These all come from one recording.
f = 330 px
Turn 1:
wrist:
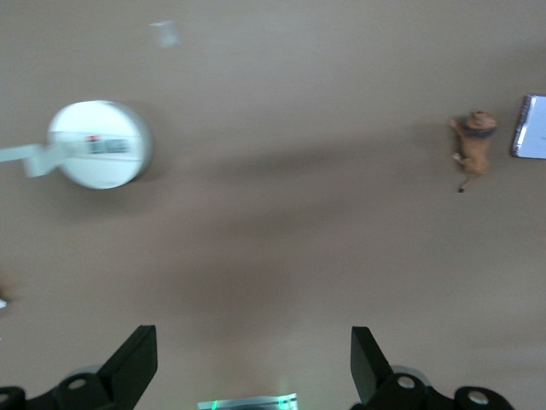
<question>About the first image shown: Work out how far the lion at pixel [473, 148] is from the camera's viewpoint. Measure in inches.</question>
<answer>17.4</answer>
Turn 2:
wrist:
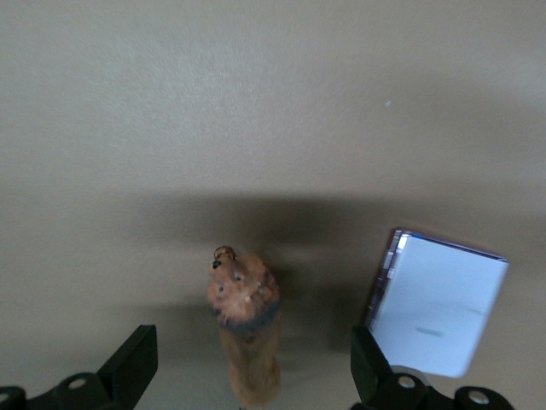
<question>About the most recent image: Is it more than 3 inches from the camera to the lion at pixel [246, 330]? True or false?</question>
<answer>true</answer>
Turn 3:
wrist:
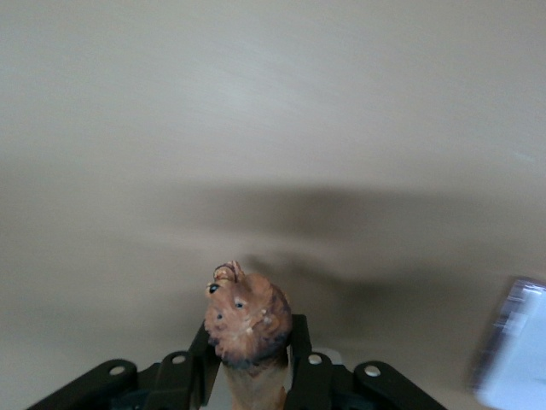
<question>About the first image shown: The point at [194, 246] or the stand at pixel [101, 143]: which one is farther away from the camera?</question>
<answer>point at [194, 246]</answer>
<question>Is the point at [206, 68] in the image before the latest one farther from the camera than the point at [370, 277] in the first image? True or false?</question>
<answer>false</answer>
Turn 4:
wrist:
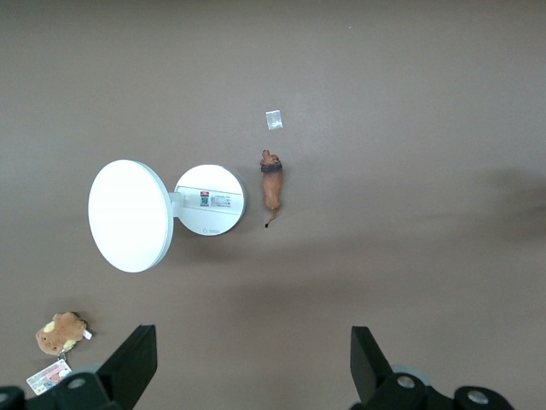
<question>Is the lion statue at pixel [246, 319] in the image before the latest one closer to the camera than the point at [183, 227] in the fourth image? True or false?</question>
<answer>true</answer>
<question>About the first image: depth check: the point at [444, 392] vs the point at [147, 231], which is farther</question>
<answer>point at [444, 392]</answer>
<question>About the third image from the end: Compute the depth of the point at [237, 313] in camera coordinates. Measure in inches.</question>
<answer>5.4</answer>
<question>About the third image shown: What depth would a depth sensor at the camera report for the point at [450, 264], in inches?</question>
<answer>8.4</answer>
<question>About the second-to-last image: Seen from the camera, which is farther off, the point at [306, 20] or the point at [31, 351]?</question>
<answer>point at [31, 351]</answer>
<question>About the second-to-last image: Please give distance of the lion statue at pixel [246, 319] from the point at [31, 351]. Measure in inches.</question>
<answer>8.3</answer>
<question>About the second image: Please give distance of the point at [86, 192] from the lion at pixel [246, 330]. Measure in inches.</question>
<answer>4.9</answer>
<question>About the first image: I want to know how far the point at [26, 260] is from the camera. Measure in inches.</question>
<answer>21.0</answer>
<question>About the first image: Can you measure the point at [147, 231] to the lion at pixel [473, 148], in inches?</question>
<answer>19.3</answer>
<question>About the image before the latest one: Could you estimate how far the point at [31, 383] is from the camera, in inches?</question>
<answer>9.5</answer>
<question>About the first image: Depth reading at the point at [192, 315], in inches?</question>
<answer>22.6</answer>
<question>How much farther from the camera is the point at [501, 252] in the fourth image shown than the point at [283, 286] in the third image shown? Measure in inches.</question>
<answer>13.6</answer>
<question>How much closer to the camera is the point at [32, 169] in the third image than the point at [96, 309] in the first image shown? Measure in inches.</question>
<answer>14.1</answer>
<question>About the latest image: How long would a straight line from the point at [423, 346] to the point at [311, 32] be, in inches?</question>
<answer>22.6</answer>
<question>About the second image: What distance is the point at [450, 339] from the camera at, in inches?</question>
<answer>8.7</answer>
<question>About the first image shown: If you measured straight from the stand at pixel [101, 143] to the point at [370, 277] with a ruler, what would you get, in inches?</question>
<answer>18.0</answer>
